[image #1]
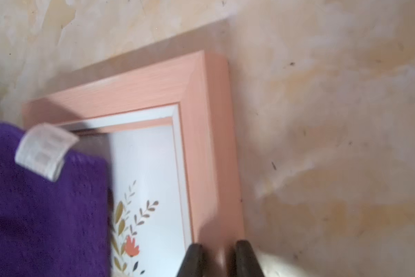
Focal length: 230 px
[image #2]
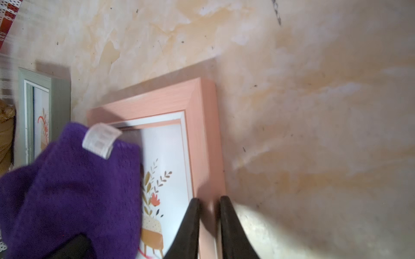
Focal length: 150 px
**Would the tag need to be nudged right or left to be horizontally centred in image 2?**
Right.

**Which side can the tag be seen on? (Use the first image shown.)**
Left.

